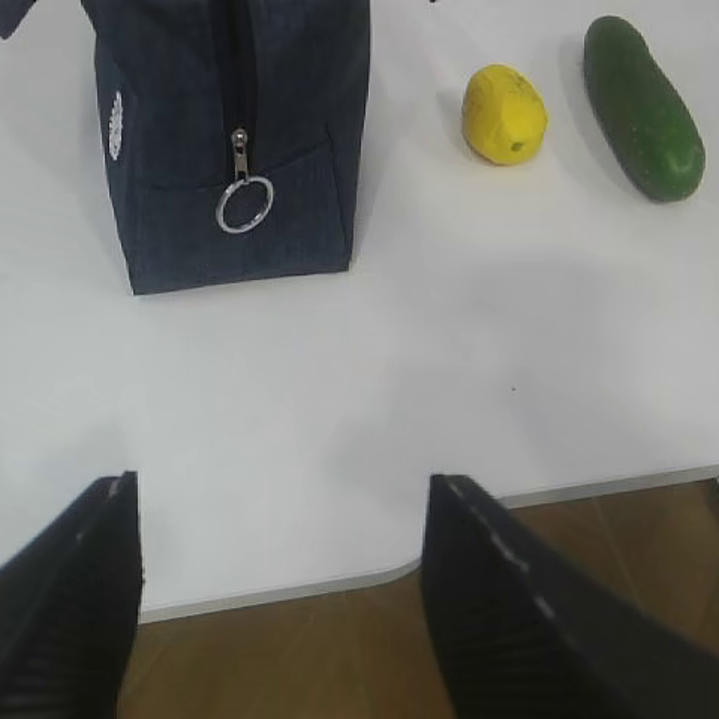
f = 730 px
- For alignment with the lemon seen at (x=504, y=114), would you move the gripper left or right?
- right
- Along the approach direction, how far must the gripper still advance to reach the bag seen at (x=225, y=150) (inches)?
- 10.5 in
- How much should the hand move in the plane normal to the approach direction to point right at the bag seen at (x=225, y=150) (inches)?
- 1.0 in left / 1.1 in up
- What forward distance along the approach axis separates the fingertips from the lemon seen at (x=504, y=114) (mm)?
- 385 mm
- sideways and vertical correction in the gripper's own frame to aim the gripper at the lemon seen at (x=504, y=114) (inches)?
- 5.7 in right / 1.4 in up
